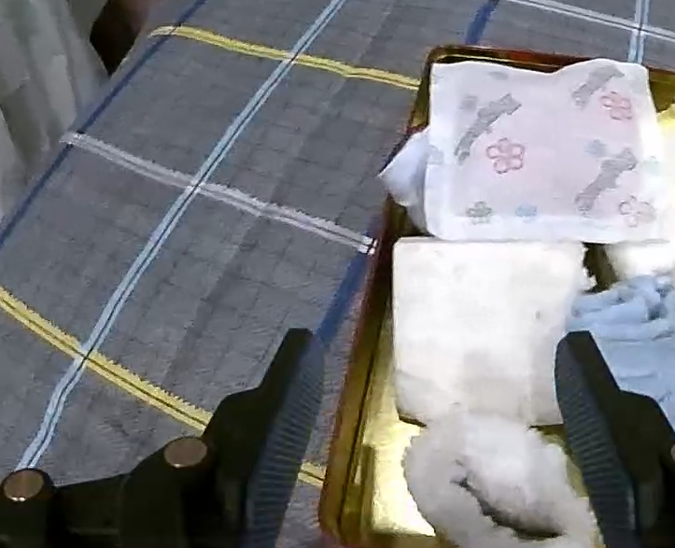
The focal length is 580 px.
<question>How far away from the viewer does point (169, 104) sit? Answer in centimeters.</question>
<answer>Approx. 34.1 centimeters.</answer>
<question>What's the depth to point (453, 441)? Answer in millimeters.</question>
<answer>Approx. 170 millimeters.</answer>
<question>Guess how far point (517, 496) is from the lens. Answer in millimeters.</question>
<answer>Approx. 162 millimeters.</answer>
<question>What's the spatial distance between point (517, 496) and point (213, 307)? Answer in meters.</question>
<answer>Approx. 0.164 meters.</answer>
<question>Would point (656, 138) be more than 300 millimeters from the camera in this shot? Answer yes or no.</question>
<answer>No.</answer>
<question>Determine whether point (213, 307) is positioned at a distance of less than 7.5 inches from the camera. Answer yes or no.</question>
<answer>No.</answer>
